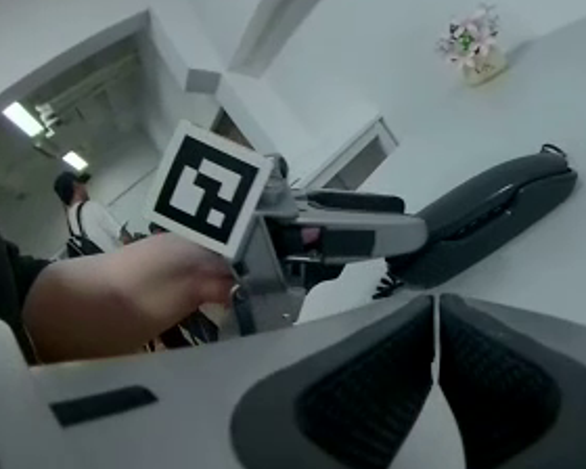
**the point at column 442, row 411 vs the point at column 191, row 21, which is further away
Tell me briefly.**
It's the point at column 191, row 21.

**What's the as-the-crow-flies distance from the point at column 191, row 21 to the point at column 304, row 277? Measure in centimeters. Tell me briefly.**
Just about 210.0 cm.

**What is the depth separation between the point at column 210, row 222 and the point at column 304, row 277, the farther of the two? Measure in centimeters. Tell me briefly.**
That's about 5.1 cm.

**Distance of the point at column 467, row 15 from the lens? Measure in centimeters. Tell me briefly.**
Somewhere near 54.2 cm.

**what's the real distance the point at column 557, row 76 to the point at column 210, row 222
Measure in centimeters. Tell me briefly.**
Looks like 55.1 cm.

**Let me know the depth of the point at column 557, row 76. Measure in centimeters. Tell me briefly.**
Maybe 34.8 cm.

